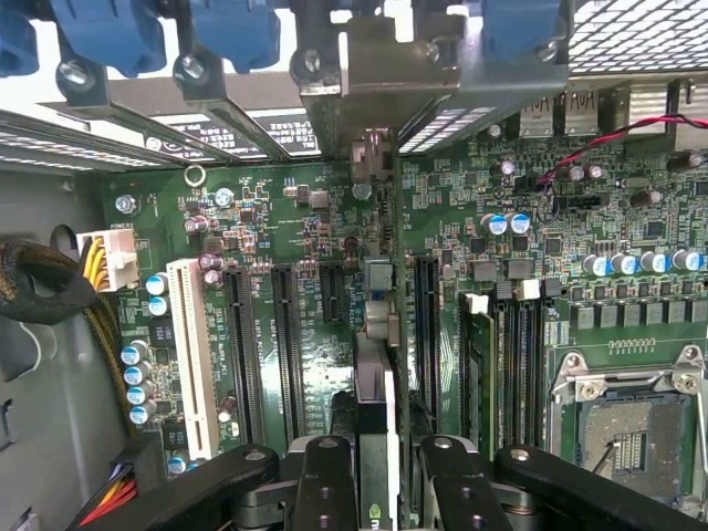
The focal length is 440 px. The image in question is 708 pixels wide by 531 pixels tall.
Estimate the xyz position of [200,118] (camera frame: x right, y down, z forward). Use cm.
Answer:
(-3.5, -3.5, 10.1)

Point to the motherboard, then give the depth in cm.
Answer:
(331, 221), 18.7 cm

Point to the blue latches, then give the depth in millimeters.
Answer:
(111, 32), 62 millimeters

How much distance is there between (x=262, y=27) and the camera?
0.06 metres

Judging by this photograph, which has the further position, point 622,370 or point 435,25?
point 622,370

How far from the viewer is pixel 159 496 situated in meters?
0.08

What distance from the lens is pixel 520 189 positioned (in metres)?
0.18

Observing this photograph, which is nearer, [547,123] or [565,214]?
[547,123]

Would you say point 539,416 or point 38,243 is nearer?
point 38,243

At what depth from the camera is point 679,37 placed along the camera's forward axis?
112 mm

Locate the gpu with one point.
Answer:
(376, 365)

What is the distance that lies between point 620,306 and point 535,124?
90 millimetres

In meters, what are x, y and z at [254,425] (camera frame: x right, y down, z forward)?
(-0.044, 0.070, 0.197)

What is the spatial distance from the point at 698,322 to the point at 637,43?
0.14 meters

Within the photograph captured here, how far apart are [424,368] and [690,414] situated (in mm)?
130

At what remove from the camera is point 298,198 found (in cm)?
18.4

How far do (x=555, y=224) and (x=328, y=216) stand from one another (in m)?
0.10

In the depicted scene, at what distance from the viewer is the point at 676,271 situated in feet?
0.64

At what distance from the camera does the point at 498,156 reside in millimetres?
185

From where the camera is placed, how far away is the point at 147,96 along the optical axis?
8.1cm
